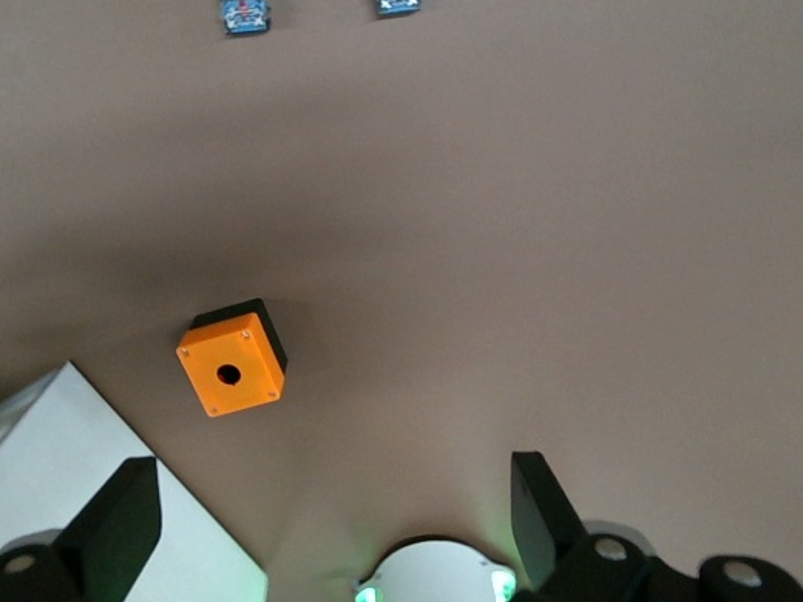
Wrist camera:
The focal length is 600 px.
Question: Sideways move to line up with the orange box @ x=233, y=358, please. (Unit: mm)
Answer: 112 left

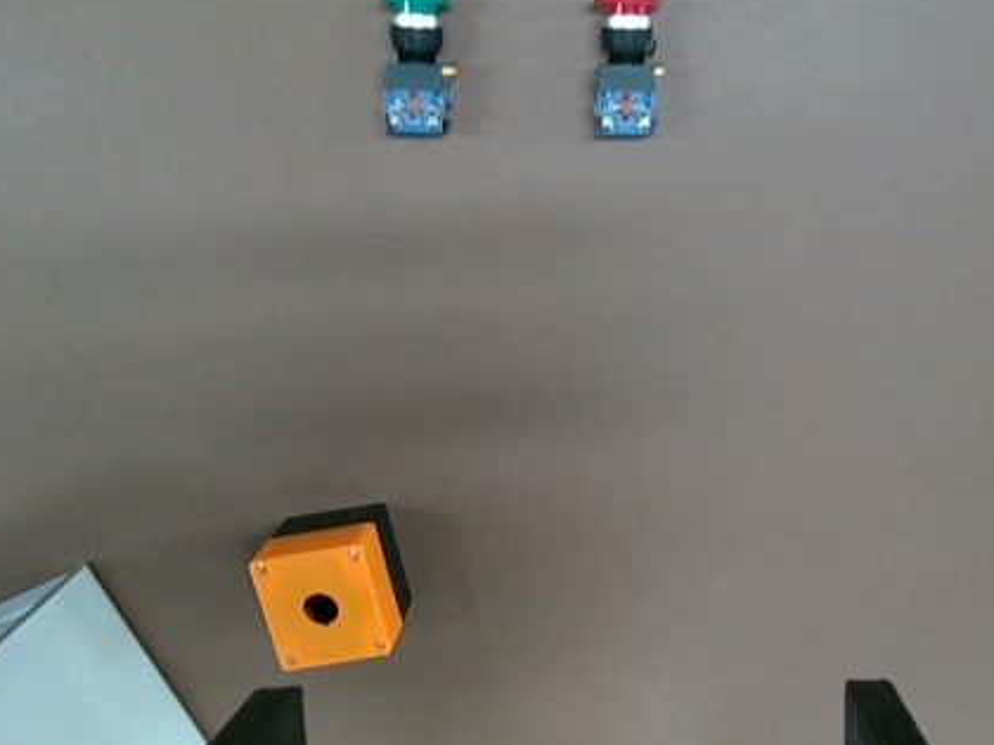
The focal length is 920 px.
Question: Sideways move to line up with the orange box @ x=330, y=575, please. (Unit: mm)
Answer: 174 left

